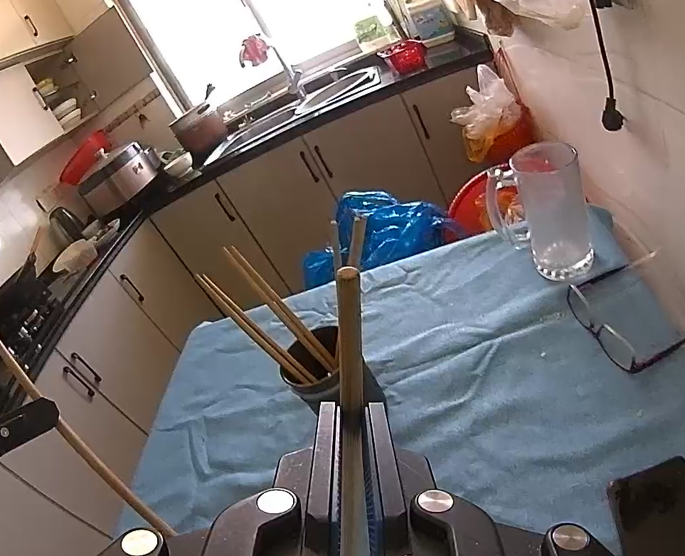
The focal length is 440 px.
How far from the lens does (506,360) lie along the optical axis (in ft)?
1.442

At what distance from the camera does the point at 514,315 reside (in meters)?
0.481

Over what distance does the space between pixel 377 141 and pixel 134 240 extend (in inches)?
38.35

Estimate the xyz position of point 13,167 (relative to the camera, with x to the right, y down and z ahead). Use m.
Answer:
(-1.265, -0.446, 1.294)

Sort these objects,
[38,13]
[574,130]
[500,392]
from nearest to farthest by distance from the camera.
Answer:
1. [500,392]
2. [574,130]
3. [38,13]

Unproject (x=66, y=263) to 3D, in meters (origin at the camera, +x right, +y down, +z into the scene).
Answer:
(-1.064, -0.070, 1.447)

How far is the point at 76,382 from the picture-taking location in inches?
42.97

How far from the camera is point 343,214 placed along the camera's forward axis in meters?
1.078

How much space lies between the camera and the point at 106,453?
3.598ft

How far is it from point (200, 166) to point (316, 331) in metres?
1.438

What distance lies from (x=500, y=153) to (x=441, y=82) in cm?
34.0

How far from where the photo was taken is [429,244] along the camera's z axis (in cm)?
86.2

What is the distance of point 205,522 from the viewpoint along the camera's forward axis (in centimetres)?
42.8

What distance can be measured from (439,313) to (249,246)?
1304mm

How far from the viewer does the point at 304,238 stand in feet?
5.582

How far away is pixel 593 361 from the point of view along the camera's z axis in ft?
1.263

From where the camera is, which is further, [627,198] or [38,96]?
[38,96]

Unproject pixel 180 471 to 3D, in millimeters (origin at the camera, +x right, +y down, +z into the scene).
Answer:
(-217, 256, 513)

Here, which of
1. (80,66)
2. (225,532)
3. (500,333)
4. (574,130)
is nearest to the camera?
(225,532)

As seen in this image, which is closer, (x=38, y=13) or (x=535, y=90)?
(x=535, y=90)

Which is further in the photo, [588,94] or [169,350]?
[169,350]

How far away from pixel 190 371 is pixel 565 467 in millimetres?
579

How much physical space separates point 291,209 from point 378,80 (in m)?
0.577
